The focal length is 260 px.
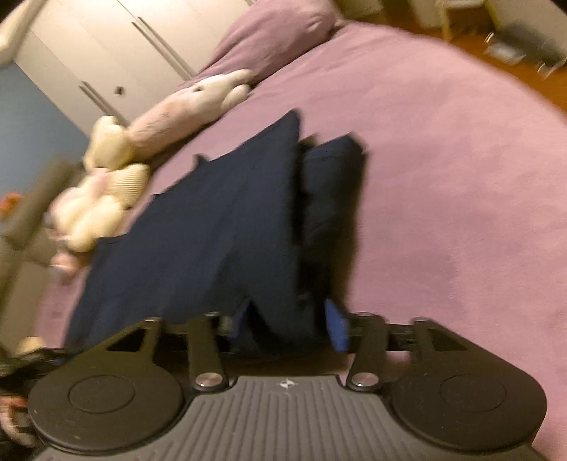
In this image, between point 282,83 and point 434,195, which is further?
point 282,83

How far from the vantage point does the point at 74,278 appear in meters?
0.871

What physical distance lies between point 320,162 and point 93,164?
1.017 metres

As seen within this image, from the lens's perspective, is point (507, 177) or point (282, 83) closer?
point (507, 177)

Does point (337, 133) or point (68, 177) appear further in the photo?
point (68, 177)

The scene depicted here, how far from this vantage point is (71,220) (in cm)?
77.5

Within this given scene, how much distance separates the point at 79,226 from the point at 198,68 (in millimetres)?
1686

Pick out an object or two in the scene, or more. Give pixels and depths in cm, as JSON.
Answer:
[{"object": "purple pillow", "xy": [279, 32], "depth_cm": 62.0}]

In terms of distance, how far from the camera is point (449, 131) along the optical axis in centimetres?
22.0

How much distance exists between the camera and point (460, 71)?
26.2 cm

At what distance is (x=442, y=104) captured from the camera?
24.6 cm

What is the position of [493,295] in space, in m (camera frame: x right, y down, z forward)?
(0.136, 0.036, 0.132)

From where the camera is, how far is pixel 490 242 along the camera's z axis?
0.481 ft

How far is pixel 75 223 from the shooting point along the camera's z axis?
2.544 ft

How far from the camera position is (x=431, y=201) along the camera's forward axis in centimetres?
19.3

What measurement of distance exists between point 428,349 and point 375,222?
165 mm

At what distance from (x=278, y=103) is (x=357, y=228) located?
1.361 ft

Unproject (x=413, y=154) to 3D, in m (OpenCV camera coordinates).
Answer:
(0.127, -0.087, 0.233)
